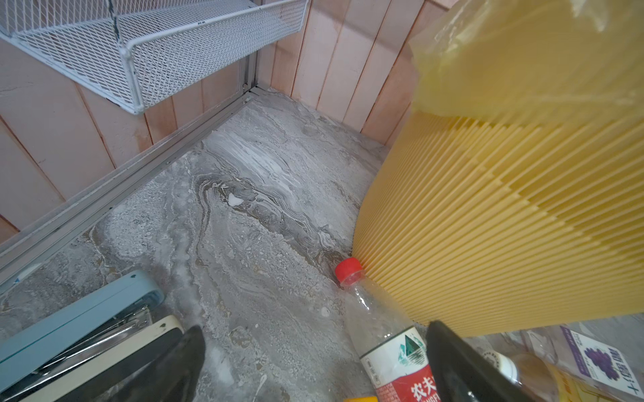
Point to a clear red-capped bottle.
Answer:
(383, 334)

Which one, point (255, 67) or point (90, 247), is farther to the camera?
point (255, 67)

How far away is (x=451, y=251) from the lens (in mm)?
181

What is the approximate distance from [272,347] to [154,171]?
0.259 meters

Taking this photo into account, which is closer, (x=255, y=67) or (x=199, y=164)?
(x=199, y=164)

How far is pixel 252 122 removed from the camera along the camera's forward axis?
42.1 centimetres

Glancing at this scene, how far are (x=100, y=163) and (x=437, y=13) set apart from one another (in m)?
0.560

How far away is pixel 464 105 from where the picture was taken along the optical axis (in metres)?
0.133

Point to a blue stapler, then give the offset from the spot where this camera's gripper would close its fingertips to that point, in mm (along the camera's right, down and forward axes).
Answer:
(80, 313), offset (-179, 26, 79)

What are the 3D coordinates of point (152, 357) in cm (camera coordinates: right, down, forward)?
(-13.7, 11.8, 18.9)

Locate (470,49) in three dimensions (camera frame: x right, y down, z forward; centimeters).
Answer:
(8.1, -7.7, 11.8)

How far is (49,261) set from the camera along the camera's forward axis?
0.214 metres

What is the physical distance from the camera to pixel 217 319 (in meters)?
0.227

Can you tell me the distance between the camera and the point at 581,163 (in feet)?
0.355

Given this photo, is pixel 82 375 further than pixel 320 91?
No

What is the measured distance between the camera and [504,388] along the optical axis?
0.061 m

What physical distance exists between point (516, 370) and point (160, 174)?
469 mm

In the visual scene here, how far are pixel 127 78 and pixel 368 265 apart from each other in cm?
26.5

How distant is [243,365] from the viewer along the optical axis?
0.694 feet
